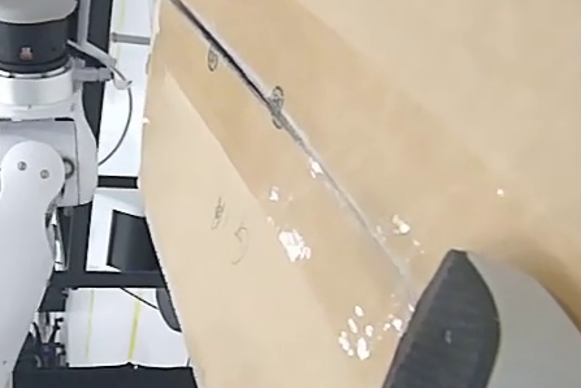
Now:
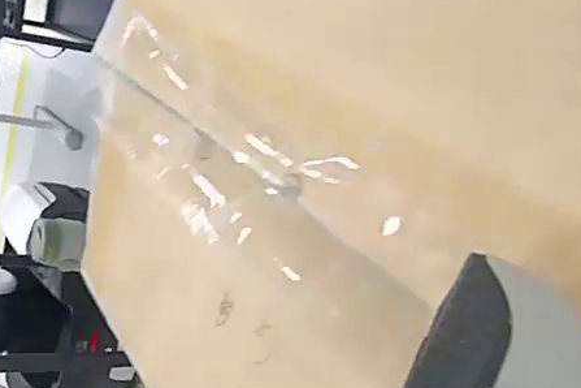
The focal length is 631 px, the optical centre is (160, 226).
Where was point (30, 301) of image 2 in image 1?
hidden
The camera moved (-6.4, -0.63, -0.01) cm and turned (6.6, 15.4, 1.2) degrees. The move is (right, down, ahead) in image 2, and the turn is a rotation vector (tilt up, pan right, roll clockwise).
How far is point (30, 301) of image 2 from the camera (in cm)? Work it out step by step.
Match in image 1: hidden, so can't triangulate
Depth ≈ 135.0 cm
